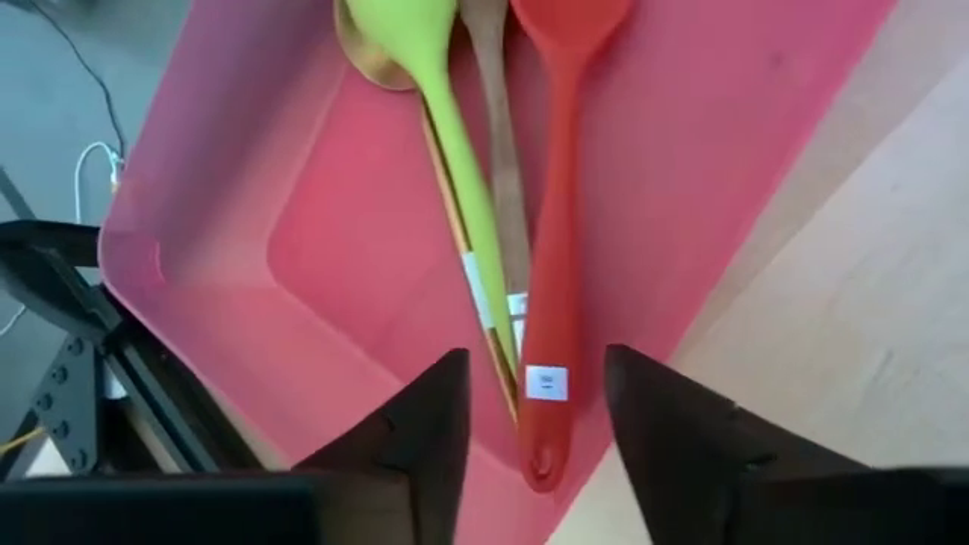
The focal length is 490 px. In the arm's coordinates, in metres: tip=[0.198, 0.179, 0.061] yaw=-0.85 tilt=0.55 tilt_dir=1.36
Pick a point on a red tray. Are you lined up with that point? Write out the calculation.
Red tray: pixel (280, 262)
Spot straight below the gripper: (574, 349)
Offset right in the image ≈ -0.140 m
Offset up in the image ≈ 0.036 m
Image right, in the arm's axes = (cos(yaw), sin(yaw)) = (cos(-0.85), sin(-0.85)) = (0.660, -0.751)
Image up, in the arm's axes = (-sin(yaw), cos(yaw)) = (0.751, 0.660)
Move = offset right × image right + offset up × image up = -0.140 × (0.660, -0.751) + 0.036 × (0.751, 0.660) = (-0.065, 0.129) m
Goal = tip + move = (0.198, 0.179) + (-0.065, 0.129) = (0.133, 0.308) m
Distance to move = √((-0.065)² + 0.129²) = 0.144 m
Lined up (within 0.02 m)? 0.144 ≥ 0.02, so no
